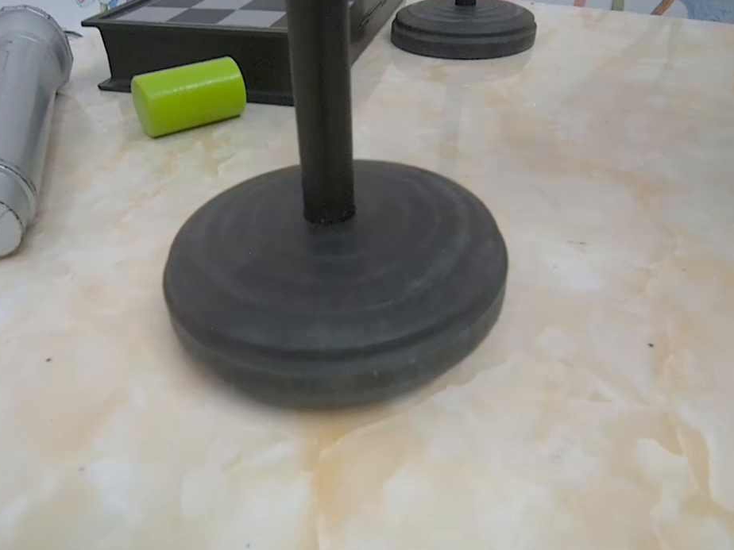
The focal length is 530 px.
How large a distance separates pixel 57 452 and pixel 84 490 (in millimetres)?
17

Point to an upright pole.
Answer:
[316, 45]

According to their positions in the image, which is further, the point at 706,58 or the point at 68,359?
the point at 706,58

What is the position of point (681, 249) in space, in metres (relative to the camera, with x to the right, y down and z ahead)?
(0.125, -0.008, 0.227)

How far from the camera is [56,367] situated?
16.3 cm

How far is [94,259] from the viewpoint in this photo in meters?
0.212

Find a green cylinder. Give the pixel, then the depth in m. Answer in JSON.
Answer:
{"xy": [189, 96], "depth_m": 0.306}

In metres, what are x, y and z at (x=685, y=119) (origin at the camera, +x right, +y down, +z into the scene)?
(0.182, -0.081, 0.336)

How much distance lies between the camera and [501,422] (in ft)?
0.503

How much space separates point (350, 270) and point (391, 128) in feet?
0.579

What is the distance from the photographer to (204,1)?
0.402 meters

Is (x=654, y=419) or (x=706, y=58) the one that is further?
(x=706, y=58)

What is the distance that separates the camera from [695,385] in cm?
16.8

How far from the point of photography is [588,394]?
163 millimetres

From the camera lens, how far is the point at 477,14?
44.4 centimetres

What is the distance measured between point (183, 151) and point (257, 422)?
0.189 meters

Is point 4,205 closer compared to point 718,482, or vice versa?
point 718,482

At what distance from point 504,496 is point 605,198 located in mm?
167

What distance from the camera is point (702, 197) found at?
26.3cm
